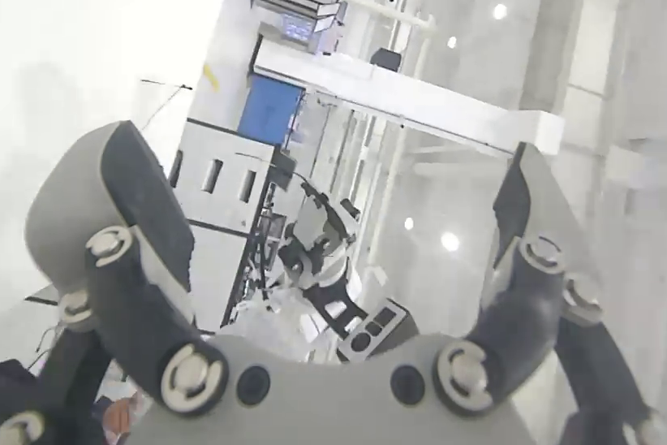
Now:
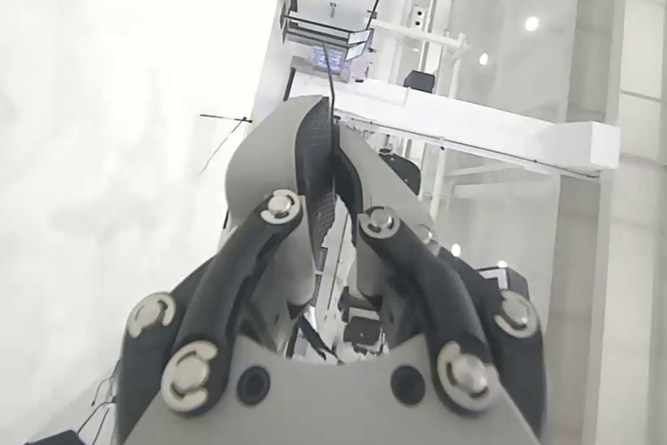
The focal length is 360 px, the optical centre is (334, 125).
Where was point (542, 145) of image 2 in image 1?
[494, 130]
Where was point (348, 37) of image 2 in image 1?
[317, 9]
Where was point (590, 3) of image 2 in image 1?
out of view
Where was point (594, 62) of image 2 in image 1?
[549, 53]
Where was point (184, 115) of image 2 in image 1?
[121, 80]
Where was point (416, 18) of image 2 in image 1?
out of view
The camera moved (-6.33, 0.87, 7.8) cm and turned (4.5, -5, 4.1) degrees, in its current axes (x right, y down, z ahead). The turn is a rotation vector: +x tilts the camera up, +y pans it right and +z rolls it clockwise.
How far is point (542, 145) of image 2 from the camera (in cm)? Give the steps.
In image 1: (494, 130)
Lens distortion: small
With the camera's turn undone = (494, 130) rotated by (-4.5, 5, -4.1) degrees = (535, 146)
Shift in x = 535 − 542 = -7 px, too small to triangulate
Estimated depth ≈ 497.2 cm
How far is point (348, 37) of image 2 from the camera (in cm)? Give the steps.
In image 1: (317, 9)
Lens distortion: small
With the camera's turn undone = (317, 9) rotated by (-4.5, 5, -4.1) degrees = (341, 40)
Shift in x = 341 − 348 = -7 px, too small to triangulate
Estimated depth ≈ 407.3 cm
